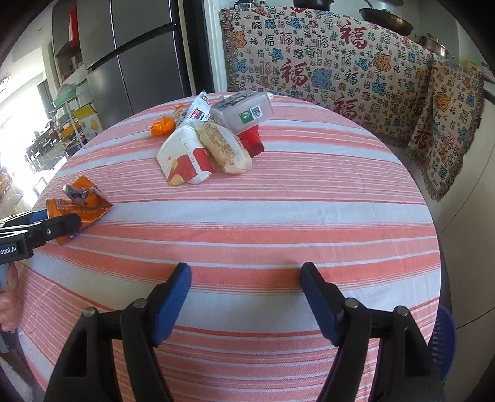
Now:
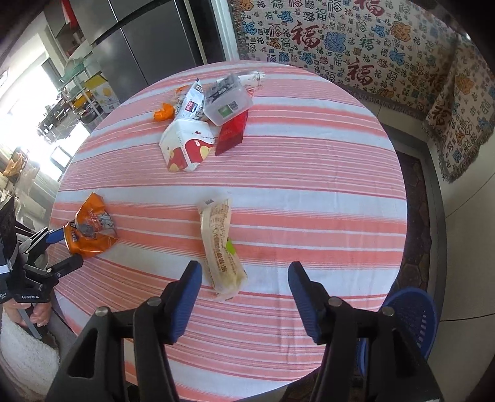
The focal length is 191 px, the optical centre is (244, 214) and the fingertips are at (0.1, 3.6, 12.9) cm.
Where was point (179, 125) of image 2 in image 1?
[184, 132]
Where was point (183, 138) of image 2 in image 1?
[190, 145]
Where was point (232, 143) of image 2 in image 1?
[249, 154]
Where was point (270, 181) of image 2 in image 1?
[299, 194]
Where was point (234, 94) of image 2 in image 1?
[257, 100]
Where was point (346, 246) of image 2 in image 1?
[396, 255]
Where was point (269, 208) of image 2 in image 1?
[307, 223]
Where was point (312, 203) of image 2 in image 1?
[352, 215]
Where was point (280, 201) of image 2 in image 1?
[317, 214]
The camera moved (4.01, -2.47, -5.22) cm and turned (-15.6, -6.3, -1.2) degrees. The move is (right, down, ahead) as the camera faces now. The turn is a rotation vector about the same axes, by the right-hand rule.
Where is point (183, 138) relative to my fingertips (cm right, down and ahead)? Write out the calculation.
Match in image 1: (190, 145)
Lens distortion: small
Without the rotation = (190, 145) rotated by (15.6, 6.3, 1.2) degrees = (208, 80)
Shift in y = 80 - 138 = -58 px
Pixels from centre = 80 - 214 = -134 px
Depth = (focal length * move down - pixels from centre * move ahead) / shift = (191 * (-2.47) - (-134) * (-5.22)) / (-58) = (-471.77 - 699.48) / (-58) = -1171.25 / (-58) = 20.2 cm
Right of the camera: about -7.1 cm
Down from the camera: about -8.9 cm
From the fingertips = (right, down, depth) - fingertips = (-7.1, -8.9, 20.2) - (0.1, 3.6, 12.9) = (-7.2, -12.5, 7.3) cm
If I closed now, would that point be between the fingertips? no
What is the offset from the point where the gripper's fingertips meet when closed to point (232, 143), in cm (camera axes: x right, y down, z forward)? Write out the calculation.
Match in image 1: (249, 154)
Lens distortion: small
Without the rotation = (249, 154) rotated by (15.6, 6.3, 1.2) degrees = (275, 89)
Shift in y = 89 - 143 = -54 px
Pixels from centre = 89 - 214 = -125 px
Depth = (focal length * move down - pixels from centre * move ahead) / shift = (191 * (-2.47) - (-125) * (-5.22)) / (-54) = (-471.77 - 652.5) / (-54) = -1124.27 / (-54) = 20.8 cm
Right of the camera: about -1.4 cm
Down from the camera: about -8.1 cm
From the fingertips = (right, down, depth) - fingertips = (-1.4, -8.1, 20.8) - (0.1, 3.6, 12.9) = (-1.5, -11.7, 7.9) cm
If I closed now, would that point be between the fingertips? no
